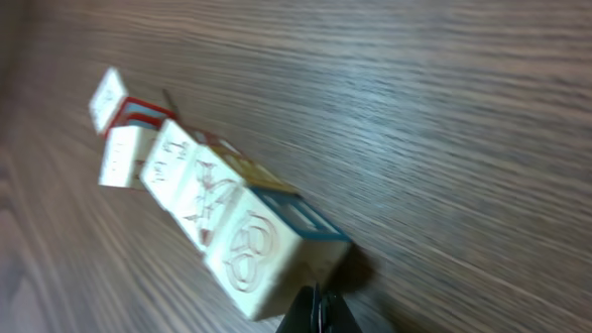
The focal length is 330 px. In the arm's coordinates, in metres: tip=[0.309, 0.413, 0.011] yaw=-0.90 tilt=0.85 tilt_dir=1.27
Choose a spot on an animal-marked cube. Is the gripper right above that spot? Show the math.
Animal-marked cube: pixel (278, 248)
Where the gripper would land: (350, 295)
Gap right in the picture ≈ -0.005 m
Gap up in the picture ≈ 0.014 m
Picture right, in the arm's axes = (cos(yaw), sin(yaw)) = (cos(-0.90), sin(-0.90)) = (0.622, -0.783)
Picture up, in the arm's axes = (-sin(yaw), cos(yaw)) = (0.783, 0.622)
Move = gap right * picture right + gap up * picture up = -0.005 * (0.622, -0.783) + 0.014 * (0.783, 0.622) = (0.008, 0.013) m
Goal = tip + move = (0.309, 0.413) + (0.008, 0.013) = (0.317, 0.426) m
Length of the move = sqrt(0.008^2 + 0.013^2) = 0.015 m
Lined up (within 0.02 m)? 0.015 < 0.02, so yes
